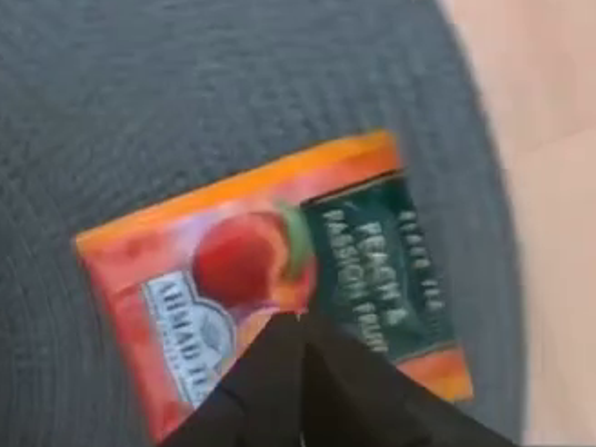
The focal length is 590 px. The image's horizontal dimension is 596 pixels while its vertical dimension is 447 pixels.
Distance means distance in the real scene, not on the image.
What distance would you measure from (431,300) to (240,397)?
77 mm

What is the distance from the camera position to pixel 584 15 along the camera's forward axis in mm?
141

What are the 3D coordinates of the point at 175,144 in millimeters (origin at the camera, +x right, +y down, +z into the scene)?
(-29, -18, 136)

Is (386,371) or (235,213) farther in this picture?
(235,213)

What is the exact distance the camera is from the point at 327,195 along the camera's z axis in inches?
5.34

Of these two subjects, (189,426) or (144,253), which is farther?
(144,253)

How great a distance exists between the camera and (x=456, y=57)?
0.138 metres

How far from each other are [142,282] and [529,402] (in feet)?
0.314

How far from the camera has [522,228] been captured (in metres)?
0.142

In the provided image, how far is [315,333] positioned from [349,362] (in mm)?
13

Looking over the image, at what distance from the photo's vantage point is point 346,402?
0.074m

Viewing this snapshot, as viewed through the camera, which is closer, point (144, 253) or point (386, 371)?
point (386, 371)

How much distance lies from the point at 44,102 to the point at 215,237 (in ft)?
0.169

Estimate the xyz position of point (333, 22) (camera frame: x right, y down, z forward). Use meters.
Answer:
(0.008, -0.046, 0.137)

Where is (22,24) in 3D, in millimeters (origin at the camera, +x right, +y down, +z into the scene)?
(-64, -47, 133)

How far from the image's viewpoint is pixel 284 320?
0.331 ft

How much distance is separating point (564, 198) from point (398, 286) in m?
0.044

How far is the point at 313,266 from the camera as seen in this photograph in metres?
0.135

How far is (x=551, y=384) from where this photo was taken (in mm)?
144

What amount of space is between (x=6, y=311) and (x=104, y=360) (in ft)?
0.088

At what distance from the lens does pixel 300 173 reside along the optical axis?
0.444 feet
